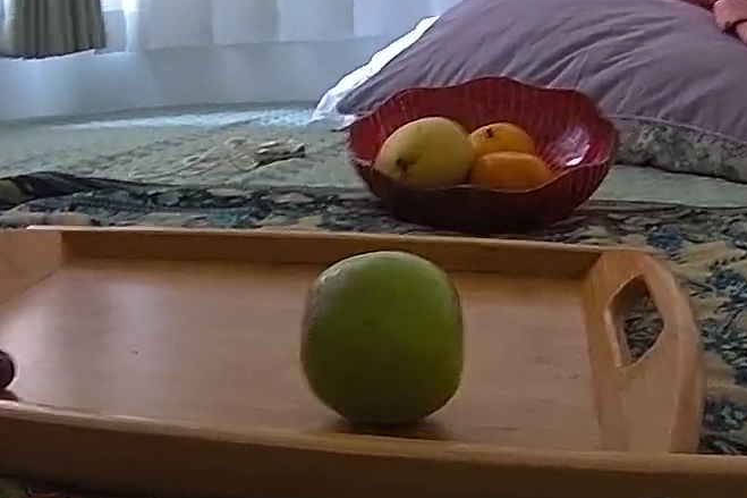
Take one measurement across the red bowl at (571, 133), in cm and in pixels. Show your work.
Real size ≈ 20.8 cm
Edges: (353, 164), (614, 147)
Apparent size = √((614 - 353)² + (164 - 147)²) = 262 px
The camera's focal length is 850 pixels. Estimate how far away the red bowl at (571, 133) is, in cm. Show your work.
Depth = focal length × real size / apparent size = 850 × 20.8 / 262 = 67.5 cm
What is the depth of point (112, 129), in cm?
142.4
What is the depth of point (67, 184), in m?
0.732
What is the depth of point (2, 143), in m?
1.315
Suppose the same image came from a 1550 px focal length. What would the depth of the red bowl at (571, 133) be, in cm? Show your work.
Depth = focal length × real size / apparent size = 1550 × 20.8 / 262 = 123.1 cm
